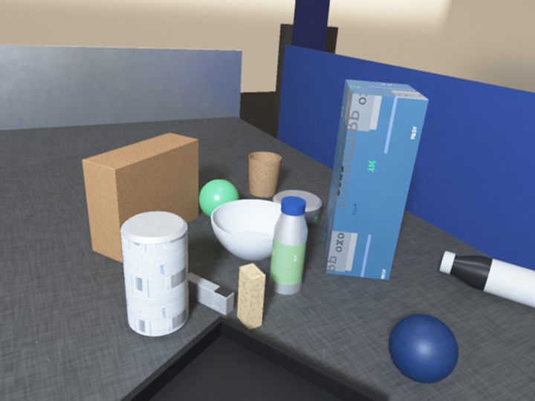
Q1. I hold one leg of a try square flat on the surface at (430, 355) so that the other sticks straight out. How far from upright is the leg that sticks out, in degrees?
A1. 60°

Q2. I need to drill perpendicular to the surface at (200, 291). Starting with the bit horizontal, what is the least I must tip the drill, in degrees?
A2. 1°

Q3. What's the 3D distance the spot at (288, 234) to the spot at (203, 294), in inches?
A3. 5 in

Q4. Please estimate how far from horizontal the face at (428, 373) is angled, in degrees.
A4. 88°

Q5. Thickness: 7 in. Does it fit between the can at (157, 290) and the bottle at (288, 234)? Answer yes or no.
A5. no

